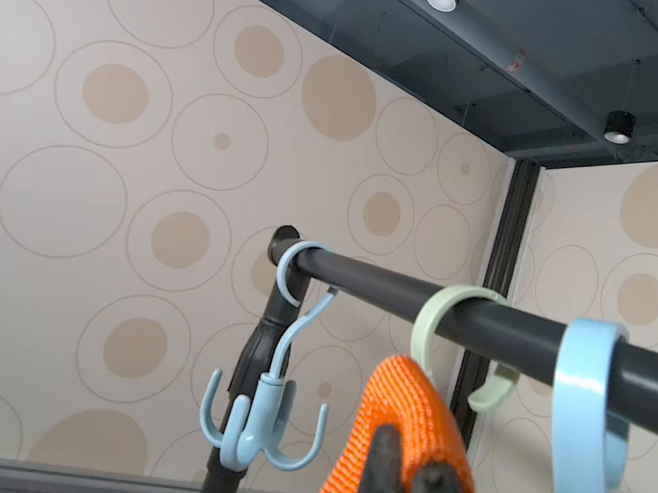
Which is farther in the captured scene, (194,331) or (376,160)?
(376,160)

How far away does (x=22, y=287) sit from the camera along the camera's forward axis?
0.504 m

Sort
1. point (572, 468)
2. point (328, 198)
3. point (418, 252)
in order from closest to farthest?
1. point (572, 468)
2. point (328, 198)
3. point (418, 252)

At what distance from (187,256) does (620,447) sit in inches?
19.25

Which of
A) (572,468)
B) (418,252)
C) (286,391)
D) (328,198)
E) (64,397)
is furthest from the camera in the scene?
(418,252)

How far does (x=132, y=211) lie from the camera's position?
0.528 metres

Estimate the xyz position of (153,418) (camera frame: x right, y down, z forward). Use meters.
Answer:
(-0.180, 0.165, 0.560)

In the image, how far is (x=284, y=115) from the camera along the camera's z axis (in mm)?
570

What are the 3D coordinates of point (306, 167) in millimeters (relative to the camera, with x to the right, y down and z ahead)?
(-24, -95, 589)

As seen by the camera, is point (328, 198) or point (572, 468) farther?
point (328, 198)

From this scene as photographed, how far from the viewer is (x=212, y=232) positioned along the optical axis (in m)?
0.558

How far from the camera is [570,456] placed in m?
0.120

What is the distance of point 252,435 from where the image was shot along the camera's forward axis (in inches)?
11.86

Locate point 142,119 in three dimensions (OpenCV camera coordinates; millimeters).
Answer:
(-193, -130, 521)

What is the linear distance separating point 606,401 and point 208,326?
499 millimetres

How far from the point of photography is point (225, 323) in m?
0.576

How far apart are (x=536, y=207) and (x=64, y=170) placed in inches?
24.15

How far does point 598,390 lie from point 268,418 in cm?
22.7

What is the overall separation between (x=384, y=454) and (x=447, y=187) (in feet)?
2.033

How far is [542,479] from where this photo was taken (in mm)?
564

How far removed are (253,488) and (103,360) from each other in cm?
22.3

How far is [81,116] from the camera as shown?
0.502m

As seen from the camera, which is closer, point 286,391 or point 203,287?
point 286,391
